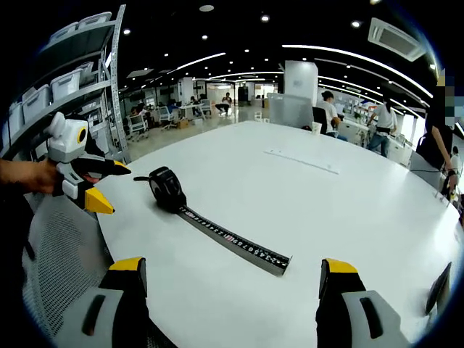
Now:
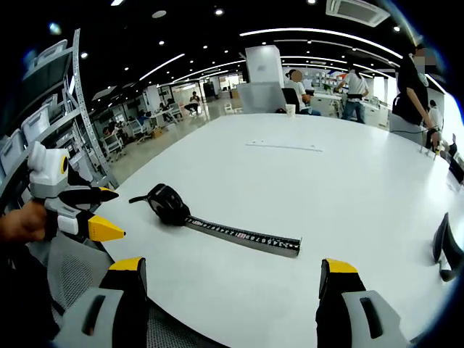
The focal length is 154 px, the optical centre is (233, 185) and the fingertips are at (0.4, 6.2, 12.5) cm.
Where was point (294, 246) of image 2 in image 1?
[281, 263]
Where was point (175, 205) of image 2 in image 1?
[172, 191]
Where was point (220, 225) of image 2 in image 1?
[211, 222]
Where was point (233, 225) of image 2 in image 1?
[223, 226]
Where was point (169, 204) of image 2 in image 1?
[166, 188]
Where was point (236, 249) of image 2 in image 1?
[222, 251]
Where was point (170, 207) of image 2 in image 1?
[167, 192]
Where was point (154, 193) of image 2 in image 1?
[155, 174]
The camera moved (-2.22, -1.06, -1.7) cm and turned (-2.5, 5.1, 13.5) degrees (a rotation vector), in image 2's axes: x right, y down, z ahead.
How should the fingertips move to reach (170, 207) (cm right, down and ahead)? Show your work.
Same point in image 1: (167, 192)
Lens distortion: small
Corrected for the turn = (167, 192) rotated by (2.5, -5.1, -13.5) degrees = (153, 203)
Shift in x = 153 - 170 = -17 px
Pixels from centre = 153 - 233 = -80 px
Depth = (focal length * move right - pixels from centre * move ahead) / shift = (154 * (-2.22) - (-80) * (-1.7)) / (-17) = (-341.88 - 136) / (-17) = -477.88 / (-17) = 28.1 cm
Right of the camera: about -12.5 cm
Down from the camera: about 4.4 cm
Offset = (right, down, depth) - fingertips = (-12.5, 4.4, 28.1) - (0.4, 6.2, 12.5) = (-12.9, -1.8, 15.6) cm
Between the fingers? no
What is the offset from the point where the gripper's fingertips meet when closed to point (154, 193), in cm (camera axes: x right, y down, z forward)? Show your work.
Same point in image 1: (155, 174)
Lens distortion: small
Corrected for the turn = (155, 174) rotated by (2.5, -5.1, -13.5) degrees = (136, 188)
Shift in x = 136 - 154 = -18 px
Pixels from centre = 136 - 233 = -97 px
Depth = (focal length * move right - pixels from centre * move ahead) / shift = (154 * (-2.22) - (-97) * (-1.7)) / (-18) = (-341.88 - 164.9) / (-18) = -506.78 / (-18) = 28.2 cm
Right of the camera: about -16.2 cm
Down from the camera: about 1.6 cm
Offset = (right, down, depth) - fingertips = (-16.2, 1.6, 28.2) - (0.4, 6.2, 12.5) = (-16.6, -4.6, 15.7) cm
Between the fingers? no
